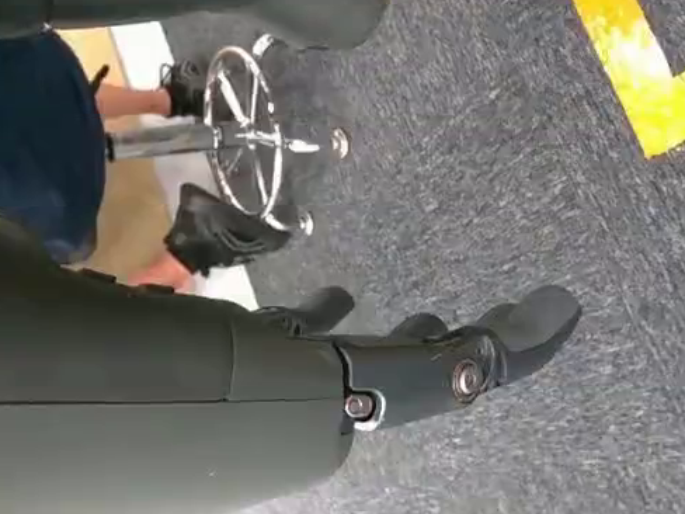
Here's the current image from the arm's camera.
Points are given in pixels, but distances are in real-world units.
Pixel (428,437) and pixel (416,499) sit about 156 mm from each other.
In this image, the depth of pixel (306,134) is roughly 1091 mm.
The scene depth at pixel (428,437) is 1022 mm.
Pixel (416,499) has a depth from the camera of 1098 mm.
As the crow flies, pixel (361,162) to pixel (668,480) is 628 mm.
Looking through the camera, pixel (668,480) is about 661 mm away.
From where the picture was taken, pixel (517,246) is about 763 mm away.
